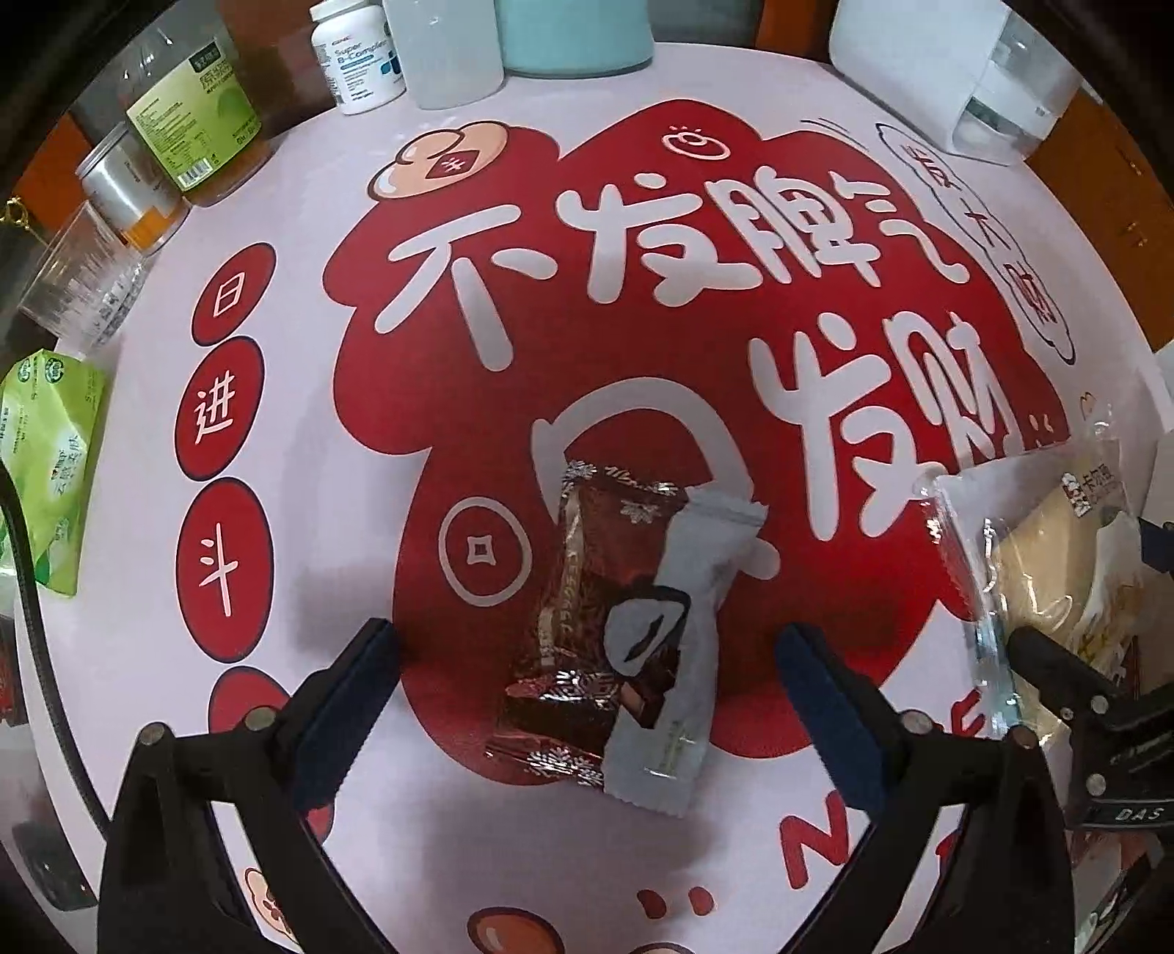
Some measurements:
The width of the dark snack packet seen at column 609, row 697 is 4.4 cm.
